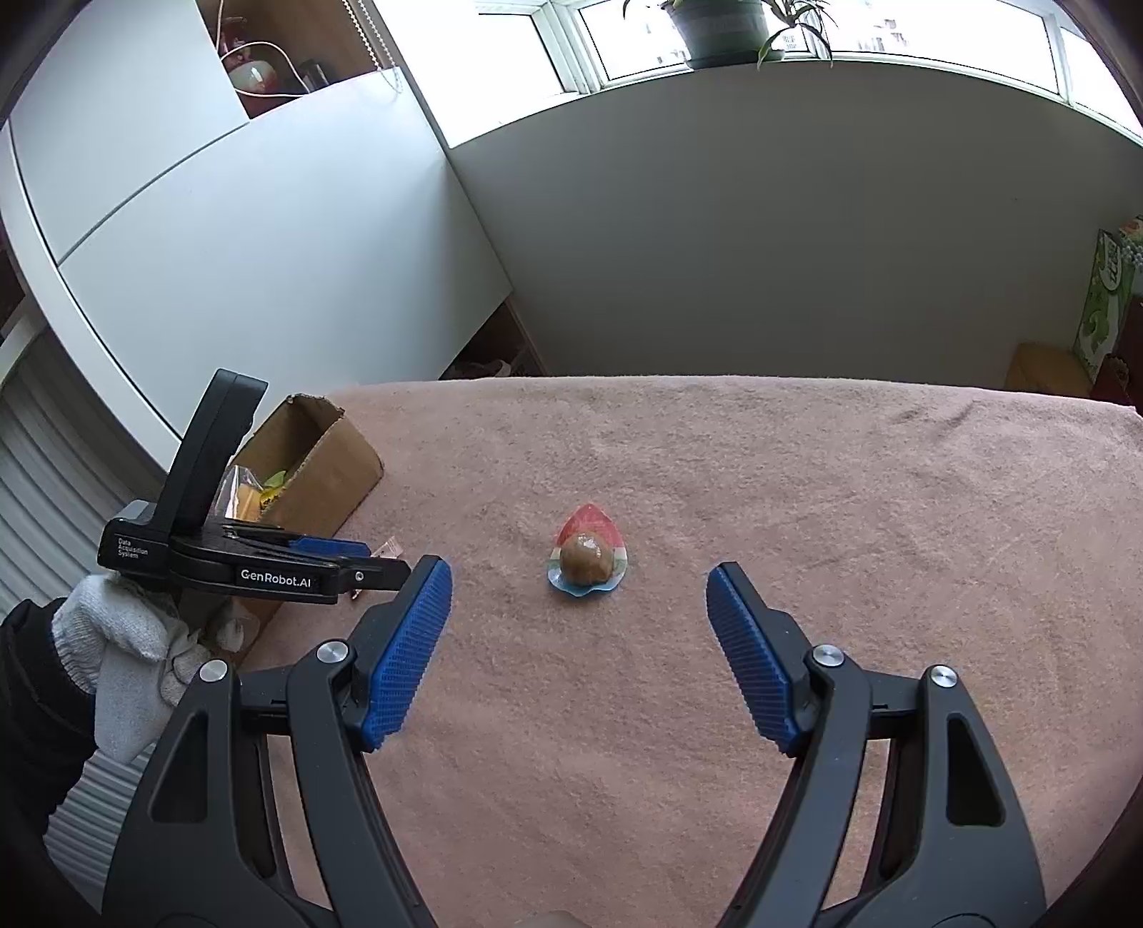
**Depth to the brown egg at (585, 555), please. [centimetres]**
20.0cm

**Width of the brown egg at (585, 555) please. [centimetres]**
2.6cm

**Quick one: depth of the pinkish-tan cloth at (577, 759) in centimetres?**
15.0cm

